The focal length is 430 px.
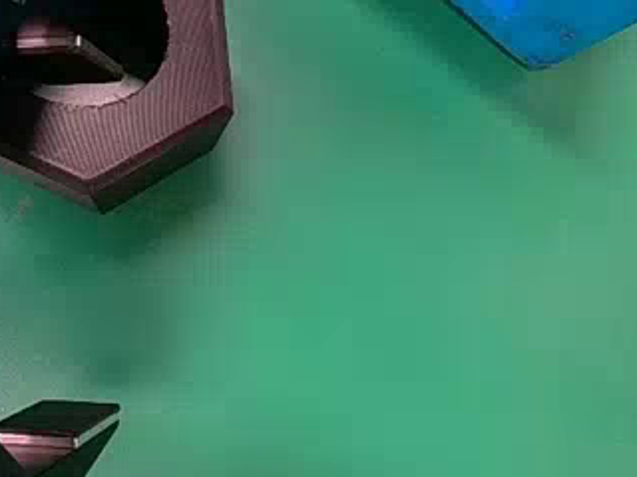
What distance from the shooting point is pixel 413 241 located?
216 millimetres

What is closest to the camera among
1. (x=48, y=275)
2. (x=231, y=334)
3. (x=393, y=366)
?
(x=48, y=275)

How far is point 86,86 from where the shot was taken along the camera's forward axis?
0.162m

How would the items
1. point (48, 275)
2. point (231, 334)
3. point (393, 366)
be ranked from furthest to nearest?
point (393, 366)
point (231, 334)
point (48, 275)

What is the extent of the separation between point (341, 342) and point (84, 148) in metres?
0.132

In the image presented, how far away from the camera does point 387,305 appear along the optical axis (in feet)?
0.684

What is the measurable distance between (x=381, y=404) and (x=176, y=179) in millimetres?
139

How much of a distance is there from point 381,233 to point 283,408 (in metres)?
0.092

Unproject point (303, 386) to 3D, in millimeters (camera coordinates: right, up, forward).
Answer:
(-7, -66, 191)

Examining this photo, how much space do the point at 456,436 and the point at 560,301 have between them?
0.104m

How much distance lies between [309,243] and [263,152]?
1.79 inches

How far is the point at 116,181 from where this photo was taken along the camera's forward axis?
0.417 ft

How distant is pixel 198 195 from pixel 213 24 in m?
0.070

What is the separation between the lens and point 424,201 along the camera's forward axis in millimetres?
221

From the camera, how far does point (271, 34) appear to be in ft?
0.645

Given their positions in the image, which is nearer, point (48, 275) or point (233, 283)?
point (48, 275)

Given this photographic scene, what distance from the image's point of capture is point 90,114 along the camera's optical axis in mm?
120

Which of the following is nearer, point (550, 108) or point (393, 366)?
point (393, 366)

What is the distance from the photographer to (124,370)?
0.165 metres

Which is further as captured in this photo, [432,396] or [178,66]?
[432,396]

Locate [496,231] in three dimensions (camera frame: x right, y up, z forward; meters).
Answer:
(0.099, 0.004, 0.237)

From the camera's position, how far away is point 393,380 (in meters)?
0.207

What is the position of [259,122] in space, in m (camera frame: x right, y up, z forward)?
(-0.026, 0.052, 0.192)
